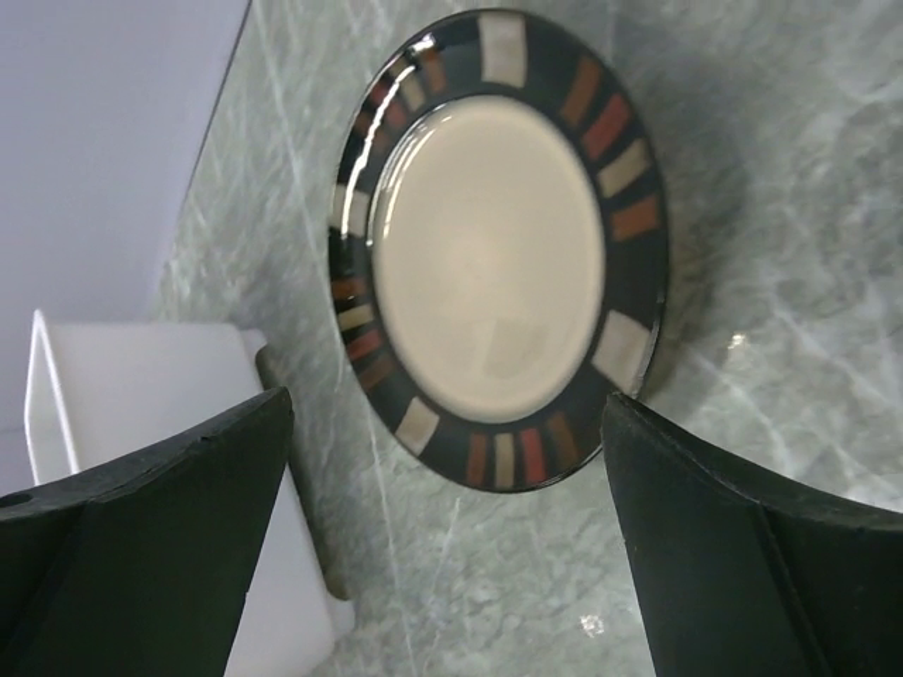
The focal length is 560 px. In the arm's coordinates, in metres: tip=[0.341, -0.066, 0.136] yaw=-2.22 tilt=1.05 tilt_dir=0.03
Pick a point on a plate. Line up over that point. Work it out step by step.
Plate: pixel (500, 219)
Going straight down, the gripper lands at: (626, 363)
Offset right in the image ≈ -0.076 m
Offset up in the image ≈ 0.058 m
Image right, in the arm's axes = (cos(yaw), sin(yaw)) = (cos(-2.22), sin(-2.22)) = (-0.605, -0.797)
Image up, in the arm's axes = (-sin(yaw), cos(yaw)) = (0.797, -0.605)
Move = offset right × image right + offset up × image up = -0.076 × (-0.605, -0.797) + 0.058 × (0.797, -0.605) = (0.092, 0.025) m
Target = tip + move = (0.341, -0.066) + (0.092, 0.025) = (0.433, -0.041) m
Length of the move = √(0.092² + 0.025²) = 0.095 m
Lined up before the move (within 0.02 m)? 0.095 ≥ 0.02, so no
